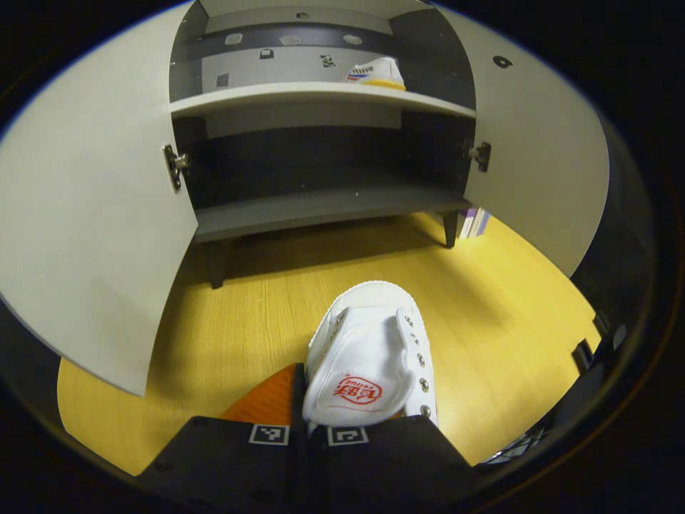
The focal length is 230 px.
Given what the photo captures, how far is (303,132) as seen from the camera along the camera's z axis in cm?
40.9

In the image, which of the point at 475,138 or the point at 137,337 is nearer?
the point at 137,337

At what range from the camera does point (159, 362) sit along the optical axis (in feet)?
0.662

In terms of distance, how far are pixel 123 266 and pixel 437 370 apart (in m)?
0.338

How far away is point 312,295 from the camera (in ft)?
1.082

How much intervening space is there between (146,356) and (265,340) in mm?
171

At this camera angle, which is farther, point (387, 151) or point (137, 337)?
point (387, 151)

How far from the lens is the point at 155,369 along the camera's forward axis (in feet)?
0.627

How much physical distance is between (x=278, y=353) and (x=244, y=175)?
38.6cm

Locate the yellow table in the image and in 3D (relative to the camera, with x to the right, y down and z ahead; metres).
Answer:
(494, 321), at (0.250, 0.115, 0.295)

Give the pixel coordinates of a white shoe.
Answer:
(371,357)

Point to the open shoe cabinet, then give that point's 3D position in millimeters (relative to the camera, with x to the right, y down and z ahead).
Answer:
[322, 93], at (-13, -218, 201)

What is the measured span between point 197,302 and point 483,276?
0.502 meters

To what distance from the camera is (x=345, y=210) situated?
11.23 inches

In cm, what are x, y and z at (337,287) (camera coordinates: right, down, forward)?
(-0.8, 5.2, 34.4)

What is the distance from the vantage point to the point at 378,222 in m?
0.498

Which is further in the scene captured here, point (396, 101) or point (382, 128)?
point (382, 128)

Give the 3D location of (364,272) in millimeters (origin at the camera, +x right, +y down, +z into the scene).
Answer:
(37, 29, 374)

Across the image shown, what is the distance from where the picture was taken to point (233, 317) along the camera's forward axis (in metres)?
0.284

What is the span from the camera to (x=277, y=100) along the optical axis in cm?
23.2
